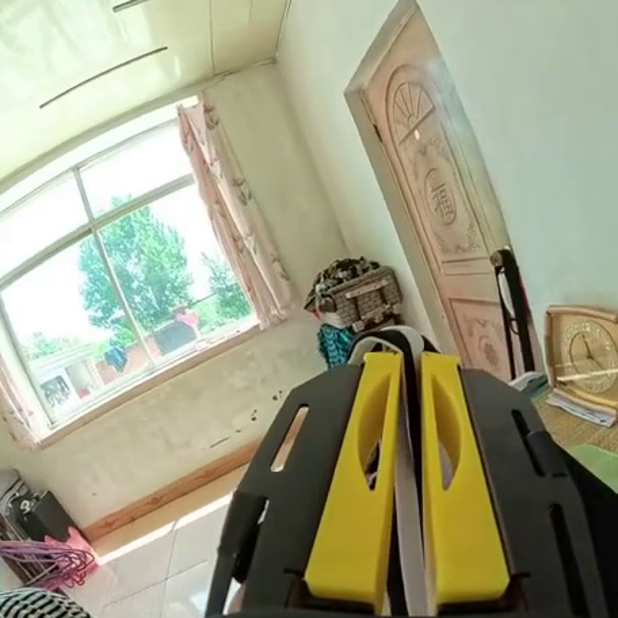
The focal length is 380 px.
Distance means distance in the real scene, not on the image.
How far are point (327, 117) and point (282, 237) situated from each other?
3.208ft

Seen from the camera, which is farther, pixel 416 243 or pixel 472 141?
pixel 416 243

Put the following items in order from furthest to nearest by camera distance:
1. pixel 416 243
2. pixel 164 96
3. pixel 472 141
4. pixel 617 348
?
pixel 164 96 > pixel 416 243 > pixel 472 141 > pixel 617 348

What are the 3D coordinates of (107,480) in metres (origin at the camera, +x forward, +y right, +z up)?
(3.252, -2.010, -1.516)

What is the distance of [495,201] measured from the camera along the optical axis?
51.84 inches

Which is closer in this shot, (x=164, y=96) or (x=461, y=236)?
(x=461, y=236)

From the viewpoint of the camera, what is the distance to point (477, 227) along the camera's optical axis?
150.1cm

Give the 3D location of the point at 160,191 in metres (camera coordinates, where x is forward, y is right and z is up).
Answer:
(3.150, -1.278, 0.991)

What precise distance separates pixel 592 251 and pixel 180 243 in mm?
3002

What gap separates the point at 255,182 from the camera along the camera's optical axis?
2.931 meters

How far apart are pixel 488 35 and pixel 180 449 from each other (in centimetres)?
354.1

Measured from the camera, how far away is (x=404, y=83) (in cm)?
158.4

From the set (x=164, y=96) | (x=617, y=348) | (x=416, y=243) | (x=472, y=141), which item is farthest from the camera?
(x=164, y=96)

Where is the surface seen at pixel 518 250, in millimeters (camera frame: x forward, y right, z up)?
(1241, 743, 235)

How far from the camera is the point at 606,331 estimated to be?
0.873 meters

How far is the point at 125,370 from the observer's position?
3.270m

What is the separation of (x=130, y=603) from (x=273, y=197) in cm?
308.1

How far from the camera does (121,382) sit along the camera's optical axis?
327.6 centimetres

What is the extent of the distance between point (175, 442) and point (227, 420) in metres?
0.537

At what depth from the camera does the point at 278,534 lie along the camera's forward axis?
0.065 m

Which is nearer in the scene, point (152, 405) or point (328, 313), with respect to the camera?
point (328, 313)

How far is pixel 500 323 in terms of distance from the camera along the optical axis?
5.209 feet

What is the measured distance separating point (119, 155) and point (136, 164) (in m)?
0.185
